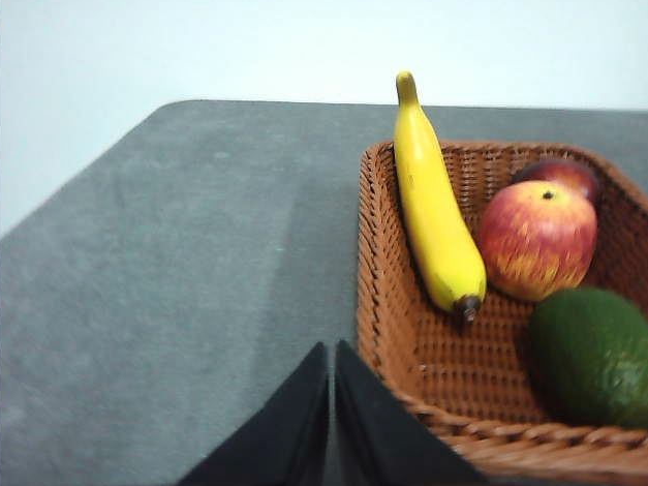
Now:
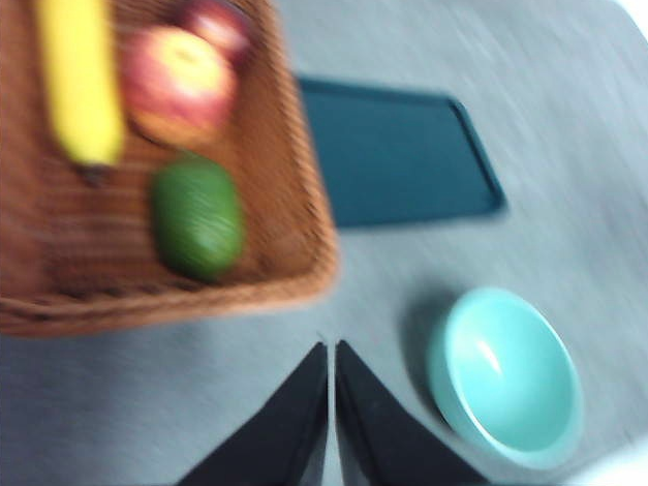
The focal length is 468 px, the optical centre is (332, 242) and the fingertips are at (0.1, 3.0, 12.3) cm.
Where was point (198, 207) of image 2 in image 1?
[610, 329]
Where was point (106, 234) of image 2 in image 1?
[479, 384]
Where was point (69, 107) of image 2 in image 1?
[438, 254]
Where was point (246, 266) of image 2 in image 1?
out of view
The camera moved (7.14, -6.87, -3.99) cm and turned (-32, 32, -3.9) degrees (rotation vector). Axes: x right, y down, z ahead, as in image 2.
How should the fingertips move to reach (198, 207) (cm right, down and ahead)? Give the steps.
Match in image 1: (610, 329)
Lens distortion: small
With the camera's turn undone = (610, 329) rotated by (32, -32, 3.9) degrees = (324, 67)
Parallax in y = 67 - 207 = -140 px
Pixels from centre = 67 - 242 = -175 px
Depth = (focal length × move down - pixels from centre × move ahead) / parallax = (468 × (-6.87) - (-175) × (-3.99)) / (-140) = (-3215.16 - 698.25) / (-140) = -3913.41 / (-140) = 28.0 cm
Right of the camera = (x - centre x) × depth / focal length = (198 - 332) × 28.0 / 468 = -8.0 cm
Down from the camera = (y - centre y) × depth / focal length = (207 - 242) × 28.0 / 468 = -2.1 cm
From the fingertips = (right, down, depth) - fingertips = (-8.0, -2.1, 28.0) - (0.1, 3.0, 12.3) = (-8.1, -5.1, 15.7) cm
If I closed now, would that point be between the fingertips? no
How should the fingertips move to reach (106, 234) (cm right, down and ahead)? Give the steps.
Match in image 1: (479, 384)
Lens distortion: small
With the camera's turn undone = (479, 384) rotated by (32, -32, 3.9) degrees = (203, 109)
Parallax in y = 109 - 234 = -125 px
Pixels from centre = 109 - 242 = -133 px
Depth = (focal length × move down - pixels from centre × move ahead) / parallax = (468 × (-6.87) - (-133) × (-3.99)) / (-125) = (-3215.16 - 530.67) / (-125) = -3745.83 / (-125) = 30.0 cm
Right of the camera ≈ -14.3 cm
Down from the camera ≈ -0.5 cm
From the fingertips = (right, down, depth) - fingertips = (-14.3, -0.5, 30.0) - (0.1, 3.0, 12.3) = (-14.4, -3.5, 17.7) cm
If I closed now, would that point be between the fingertips? no
